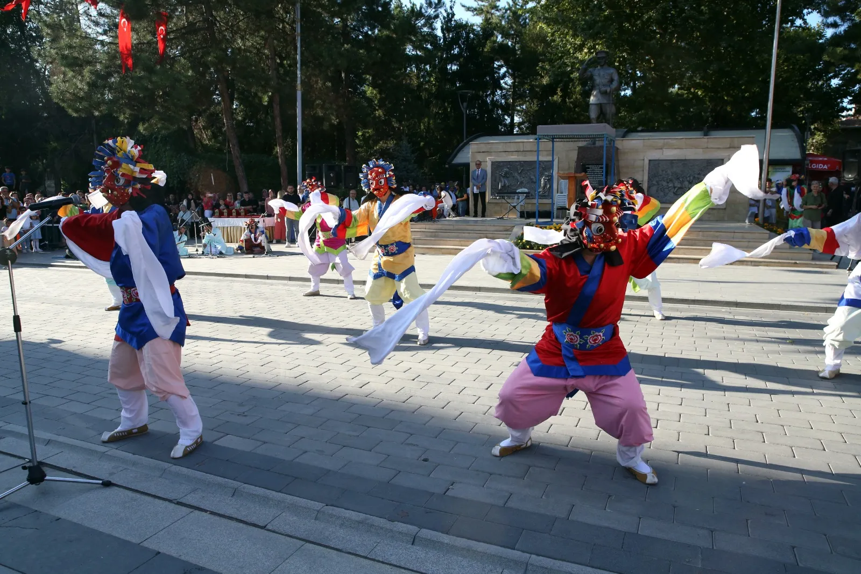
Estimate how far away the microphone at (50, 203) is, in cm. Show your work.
Edges: (28, 209), (79, 198)
Real size across the view ≈ 33.7 cm
Size in the image = sqrt((79 - 28)^2 + (209 - 198)^2) = 52 px
Focal length ≈ 630 px
Distance from the camera = focal length * real size / size in the image = 630 * 33.7 / 52 = 408.3 cm
